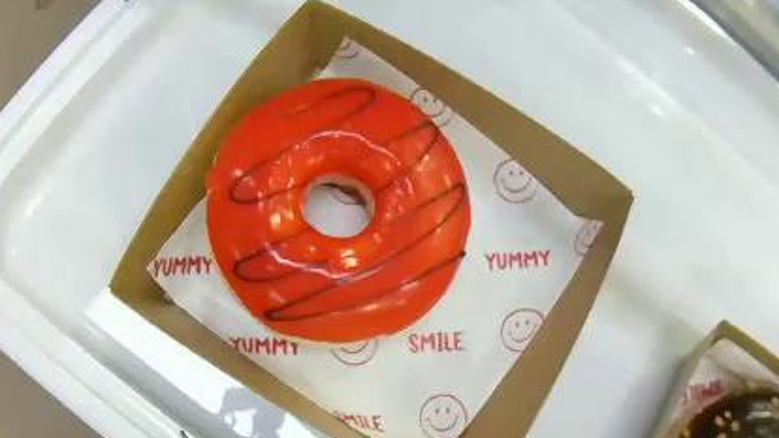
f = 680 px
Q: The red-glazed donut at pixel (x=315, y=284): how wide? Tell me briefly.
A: In reality, the red-glazed donut at pixel (x=315, y=284) is 9 centimetres wide.
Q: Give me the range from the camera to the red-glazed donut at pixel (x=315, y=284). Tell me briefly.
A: The z-distance from the camera to the red-glazed donut at pixel (x=315, y=284) is 22 centimetres.
